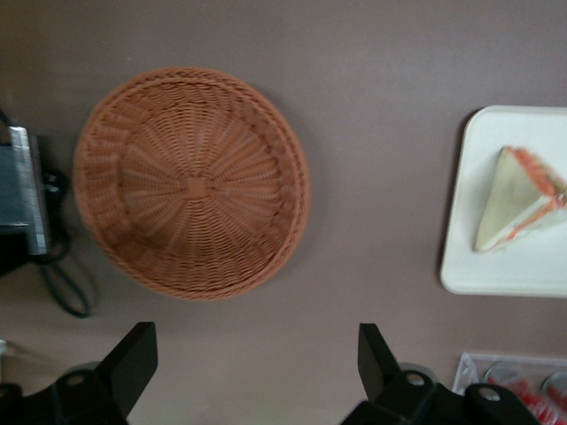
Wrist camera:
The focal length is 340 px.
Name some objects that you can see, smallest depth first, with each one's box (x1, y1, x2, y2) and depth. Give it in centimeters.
1. silver metal device: [0, 127, 50, 255]; 42.0 cm
2. brown wicker basket: [74, 68, 310, 299]; 46.6 cm
3. white square plate: [441, 106, 567, 297]; 50.9 cm
4. clear plastic container: [453, 352, 567, 425]; 56.6 cm

